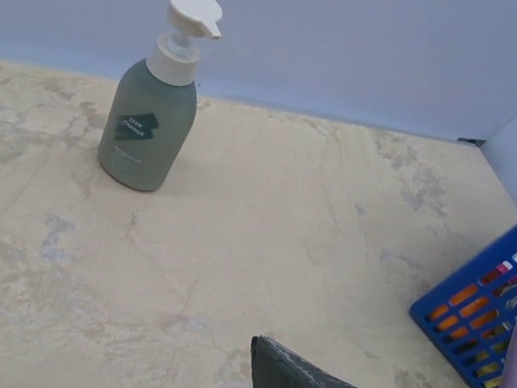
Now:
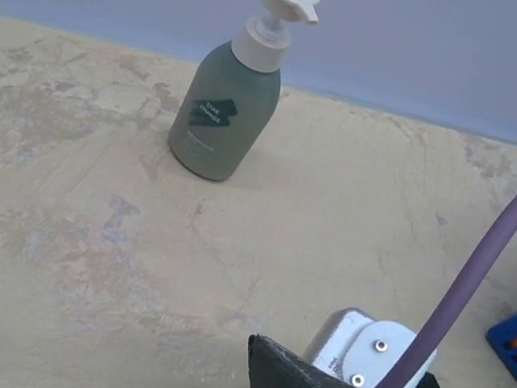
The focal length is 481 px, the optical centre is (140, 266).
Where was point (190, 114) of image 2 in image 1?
[116, 130]
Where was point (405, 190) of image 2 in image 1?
[326, 185]
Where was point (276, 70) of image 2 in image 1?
[191, 83]
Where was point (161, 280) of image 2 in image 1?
[102, 292]
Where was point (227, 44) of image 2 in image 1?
[142, 62]
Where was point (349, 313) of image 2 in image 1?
moved
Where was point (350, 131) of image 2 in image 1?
[270, 135]
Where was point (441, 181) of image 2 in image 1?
[357, 174]
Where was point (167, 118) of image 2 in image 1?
[95, 135]
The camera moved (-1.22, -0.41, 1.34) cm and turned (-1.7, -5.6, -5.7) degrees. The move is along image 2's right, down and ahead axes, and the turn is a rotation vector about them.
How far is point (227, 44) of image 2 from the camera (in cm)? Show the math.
Match in image 1: (142, 62)
Lens distortion: small
With the camera's turn undone = (142, 62) rotated by (1.7, 5.6, 5.7) degrees = (211, 47)
Shift in x = 211 - 227 = -16 px
Pixels from centre = 211 - 140 = 71 px
Depth = (focal length * move right - pixels from centre * move ahead) / shift = (481 * (-1.22) - 71 * 1.34) / (-16) = (-586.82 - 95.14) / (-16) = -681.96 / (-16) = 42.6 cm
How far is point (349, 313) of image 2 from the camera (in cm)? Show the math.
Match in image 1: it moved, so can't triangulate
Depth: about 22.8 cm
